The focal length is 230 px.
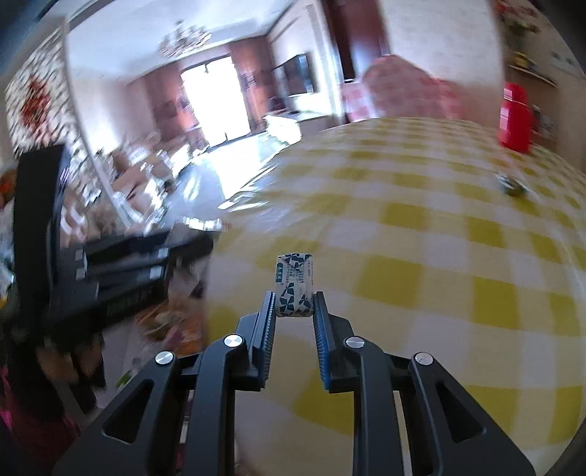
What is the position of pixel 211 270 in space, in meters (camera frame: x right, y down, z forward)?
(-0.100, 0.033, 0.260)

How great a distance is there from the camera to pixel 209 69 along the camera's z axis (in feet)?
11.77

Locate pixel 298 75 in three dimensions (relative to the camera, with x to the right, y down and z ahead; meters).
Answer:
(0.075, -2.787, 2.984)

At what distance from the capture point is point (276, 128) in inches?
149.77

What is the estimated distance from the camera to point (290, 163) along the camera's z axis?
490 mm

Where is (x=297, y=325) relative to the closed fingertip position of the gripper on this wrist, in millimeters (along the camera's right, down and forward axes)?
(2, 32, 52)

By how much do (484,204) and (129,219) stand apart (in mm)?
2121

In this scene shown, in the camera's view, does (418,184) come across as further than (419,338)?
Yes

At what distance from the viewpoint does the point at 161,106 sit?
145.03 inches

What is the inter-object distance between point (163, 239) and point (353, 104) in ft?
4.35

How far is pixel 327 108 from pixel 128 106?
160.43 inches

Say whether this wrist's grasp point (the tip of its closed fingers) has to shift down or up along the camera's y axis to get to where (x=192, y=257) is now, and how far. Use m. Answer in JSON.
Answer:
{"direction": "up", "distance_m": 0.026}

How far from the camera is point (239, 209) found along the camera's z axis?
0.36m

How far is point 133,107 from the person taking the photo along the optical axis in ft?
10.77

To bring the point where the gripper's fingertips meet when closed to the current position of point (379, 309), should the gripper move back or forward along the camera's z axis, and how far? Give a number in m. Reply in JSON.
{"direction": "forward", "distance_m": 0.047}

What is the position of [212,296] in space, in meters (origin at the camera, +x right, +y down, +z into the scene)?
(-0.088, 0.056, 0.227)

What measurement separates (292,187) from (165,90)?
5363 mm

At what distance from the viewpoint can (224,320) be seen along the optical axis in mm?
199

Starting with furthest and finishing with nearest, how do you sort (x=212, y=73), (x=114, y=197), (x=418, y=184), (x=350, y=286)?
(x=212, y=73) → (x=114, y=197) → (x=418, y=184) → (x=350, y=286)

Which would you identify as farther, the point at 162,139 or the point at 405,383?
the point at 162,139

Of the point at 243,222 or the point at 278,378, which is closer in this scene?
the point at 278,378

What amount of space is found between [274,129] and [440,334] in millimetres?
4439

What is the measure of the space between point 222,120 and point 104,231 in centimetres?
399.4

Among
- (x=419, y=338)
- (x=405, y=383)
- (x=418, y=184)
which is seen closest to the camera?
(x=405, y=383)

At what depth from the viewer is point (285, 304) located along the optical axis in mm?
114

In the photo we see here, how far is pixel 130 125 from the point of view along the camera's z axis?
10.553 feet

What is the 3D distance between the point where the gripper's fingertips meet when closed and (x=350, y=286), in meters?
0.09
